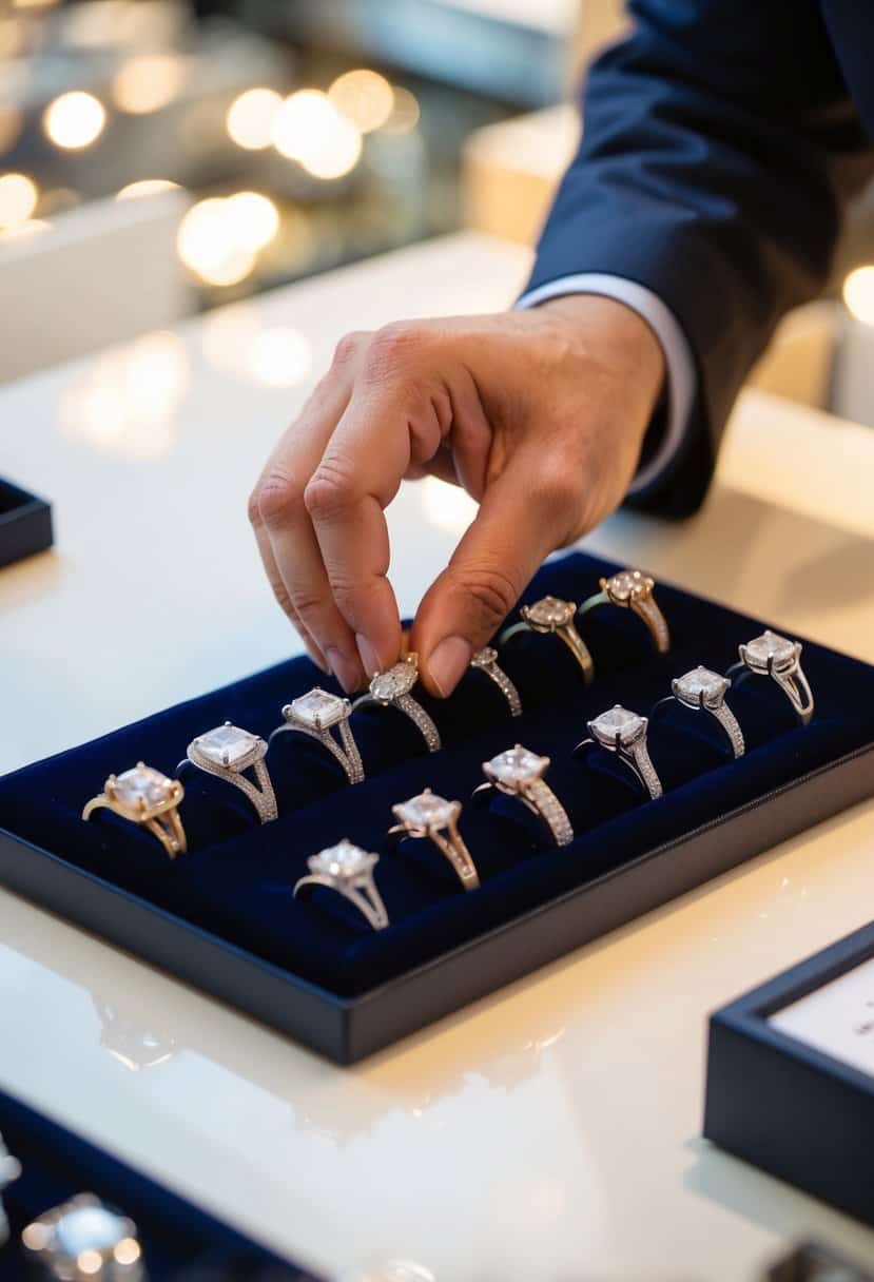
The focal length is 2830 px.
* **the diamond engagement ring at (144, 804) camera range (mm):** 649
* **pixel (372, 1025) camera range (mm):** 612
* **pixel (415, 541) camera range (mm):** 852
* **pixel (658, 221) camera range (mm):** 841
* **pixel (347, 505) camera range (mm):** 710
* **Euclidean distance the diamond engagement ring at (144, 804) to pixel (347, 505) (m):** 0.104
